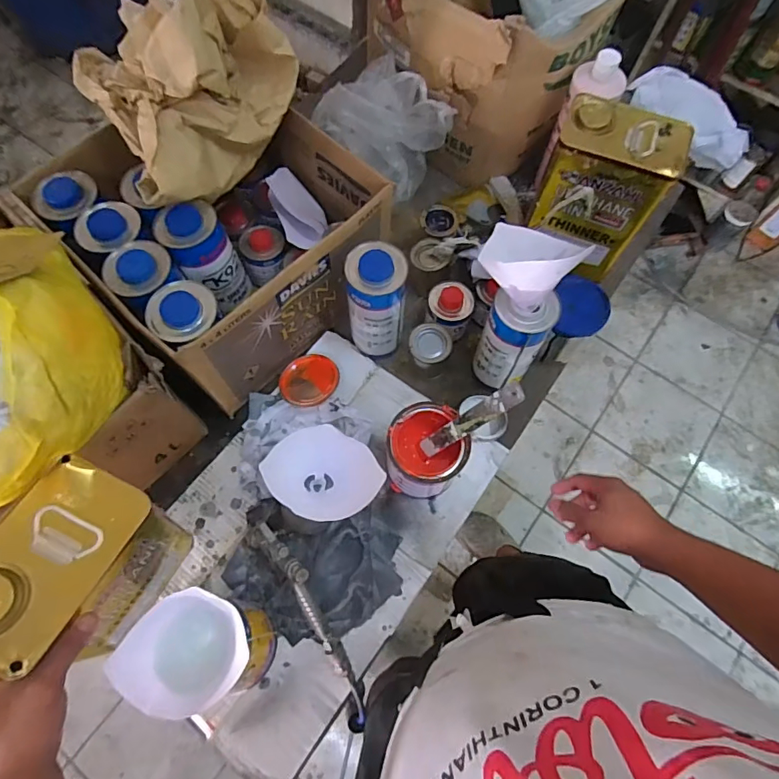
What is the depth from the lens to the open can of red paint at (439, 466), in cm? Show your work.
Edge pixels: (427, 401), (427, 499)
Physical size parallel to the image plane ≈ 13.6 cm
Size in the image = 499 − 401 = 98 px
Focal length ≈ 470 px
Depth = focal length × physical size / size in the image = 470 × 13.6 / 98 = 65.2 cm
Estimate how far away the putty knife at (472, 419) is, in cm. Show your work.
Edge pixels: (420, 448), (522, 389)
Physical size parallel to the image plane ≈ 14.6 cm
Size in the image = √((522 − 420)² + (448 − 389)²) = 118 px
Depth = focal length × physical size / size in the image = 470 × 14.6 / 118 = 58.2 cm
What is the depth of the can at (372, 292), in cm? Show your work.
Edge pixels: (375, 241), (375, 357)
Physical size parallel to the image plane ≈ 17.2 cm
Size in the image = 357 − 241 = 116 px
Depth = focal length × physical size / size in the image = 470 × 17.2 / 116 = 69.7 cm
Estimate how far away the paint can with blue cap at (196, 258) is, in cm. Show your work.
Edge pixels: (169, 206), (241, 303)
Physical size parallel to the image plane ≈ 17.2 cm
Size in the image = √((241 − 169)² + (303 − 206)²) = 121 px
Depth = focal length × physical size / size in the image = 470 × 17.2 / 121 = 66.8 cm
